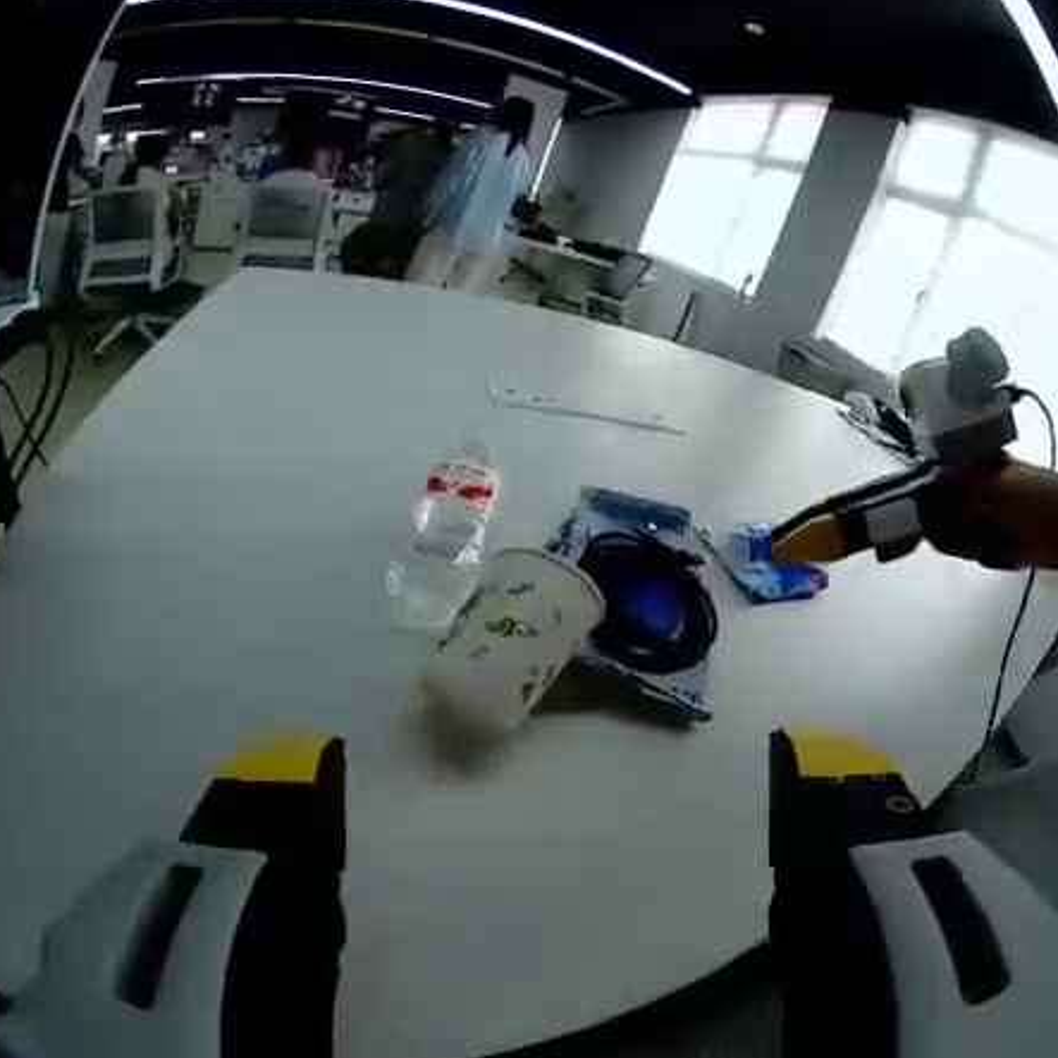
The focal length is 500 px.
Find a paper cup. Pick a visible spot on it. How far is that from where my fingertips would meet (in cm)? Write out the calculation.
Where the fingertips would meet: pixel (548, 712), depth ≈ 12.4 cm
Paper cup: pixel (533, 607), depth ≈ 23.1 cm
Forward = object depth - fingertip depth = 23.1 - 12.4 = 10.7 cm
Right of the fingertips ≈ -0.9 cm
Down from the fingertips ≈ -0.9 cm
Distance = sqrt(forward^2 + right^2 + down^2) = sqrt(10.7^2 + (-0.9)^2 + (-0.9)^2) = 10.8 cm
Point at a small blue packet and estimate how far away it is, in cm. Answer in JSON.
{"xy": [741, 548], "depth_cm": 43.1}
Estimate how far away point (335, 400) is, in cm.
47.6
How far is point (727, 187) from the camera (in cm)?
345.4
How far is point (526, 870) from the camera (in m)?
0.187
